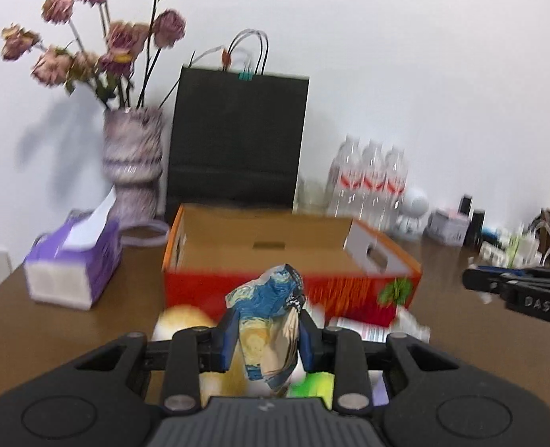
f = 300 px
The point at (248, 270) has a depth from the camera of 456 millimetres.
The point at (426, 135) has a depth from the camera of 700 millimetres.
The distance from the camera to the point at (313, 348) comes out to 96 millimetres.
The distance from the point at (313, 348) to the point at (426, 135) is 775 millimetres.
